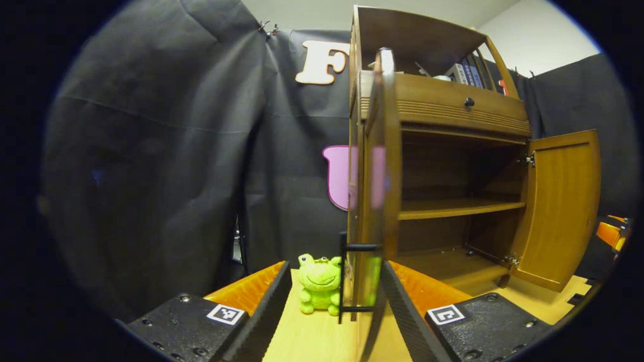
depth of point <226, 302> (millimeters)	81
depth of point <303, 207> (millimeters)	814
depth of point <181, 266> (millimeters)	378
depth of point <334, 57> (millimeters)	787
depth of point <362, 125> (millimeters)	404
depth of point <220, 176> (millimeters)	535
